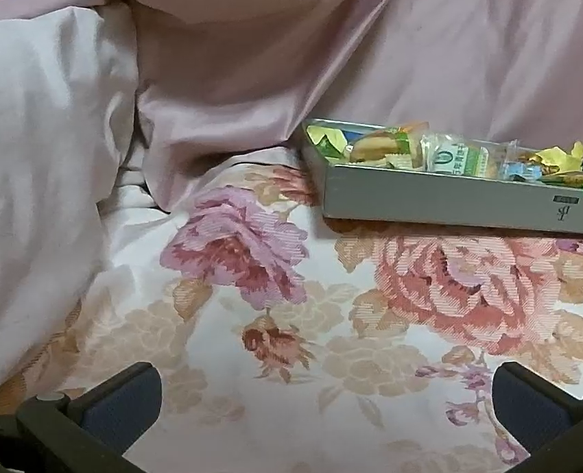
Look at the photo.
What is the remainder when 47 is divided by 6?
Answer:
The remainder is 5.
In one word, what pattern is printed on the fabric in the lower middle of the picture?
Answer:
Floral
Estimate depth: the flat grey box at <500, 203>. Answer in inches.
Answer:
From the lens, the flat grey box at <500, 203> is about 13.1 inches away.
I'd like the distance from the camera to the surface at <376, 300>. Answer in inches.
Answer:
The surface at <376, 300> appears at a camera distance of 13.6 inches.
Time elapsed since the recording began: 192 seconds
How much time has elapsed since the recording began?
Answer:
192 seconds have elapsed since the recording began.
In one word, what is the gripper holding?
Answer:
Nothing
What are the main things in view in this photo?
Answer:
A grey tray of wrapped items, floral fabric, plain draped cloth, two gripper fingers
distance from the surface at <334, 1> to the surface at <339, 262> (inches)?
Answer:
Measured point to point, the surface at <334, 1> and the surface at <339, 262> are 9.6 inches apart.
